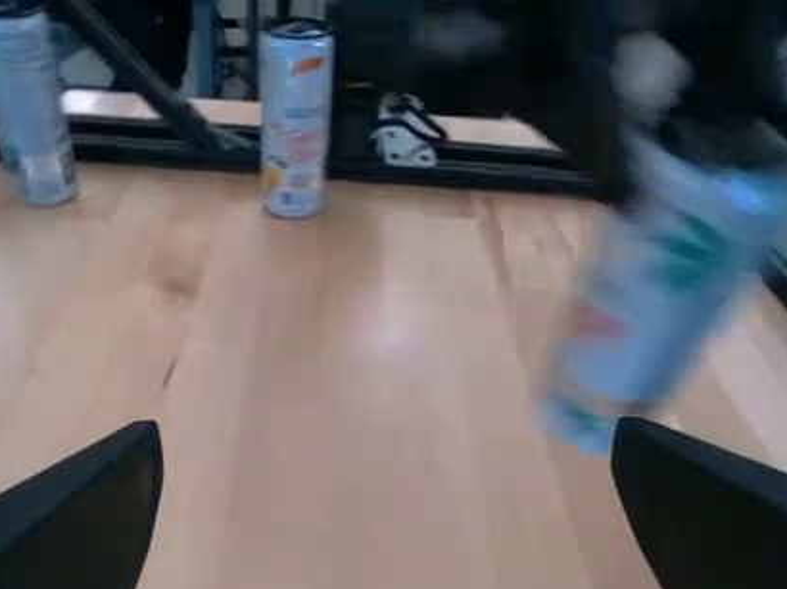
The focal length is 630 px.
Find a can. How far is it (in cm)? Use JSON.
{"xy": [296, 41], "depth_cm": 47.0}
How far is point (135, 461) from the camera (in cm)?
9.1
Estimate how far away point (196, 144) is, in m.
0.615
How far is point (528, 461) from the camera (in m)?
0.373
